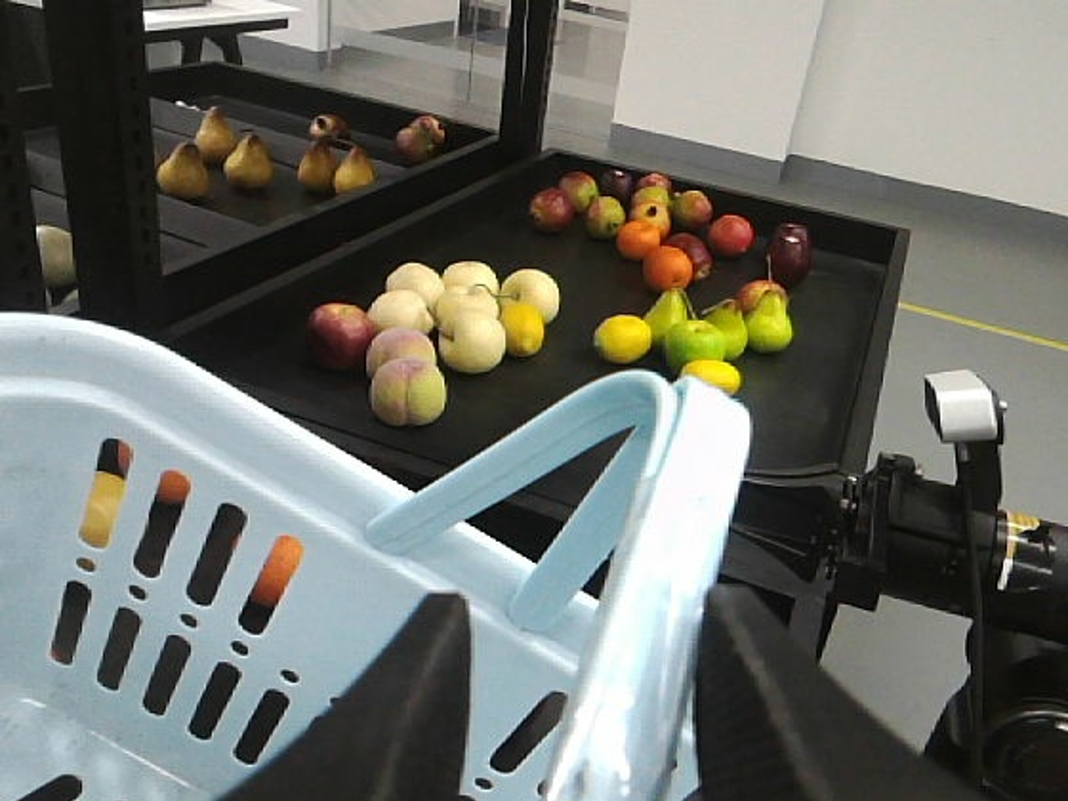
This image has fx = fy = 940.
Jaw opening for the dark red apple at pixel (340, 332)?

Approximately 0.070 m

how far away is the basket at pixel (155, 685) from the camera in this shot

Approximately 0.351 m

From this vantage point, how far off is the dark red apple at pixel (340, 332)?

Approximately 1.053 m

